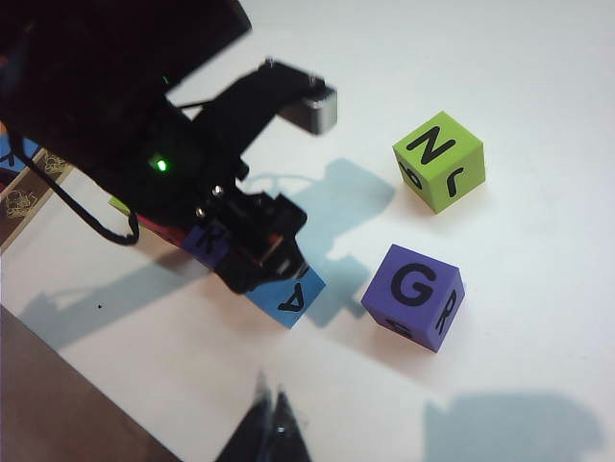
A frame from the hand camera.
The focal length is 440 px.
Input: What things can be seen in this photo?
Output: There are colourful lettered blocks on a white surface, a black robot gripper with a green light, and part of a wooden box at the left edge.
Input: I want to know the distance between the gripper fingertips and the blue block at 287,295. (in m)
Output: The blue block at 287,295 sits 0.262 metres from the gripper's fingertips.
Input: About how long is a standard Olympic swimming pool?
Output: A standard Olympic swimming pool is 50 metres long.
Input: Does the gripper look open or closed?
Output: It looks at least partly open
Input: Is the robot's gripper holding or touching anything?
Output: The black gripper with the green light is over a row of lettered blocks and seems to be at the blue one, but it's hard to tell if it is gripping it.
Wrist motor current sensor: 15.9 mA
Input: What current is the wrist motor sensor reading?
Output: 15.9 mA
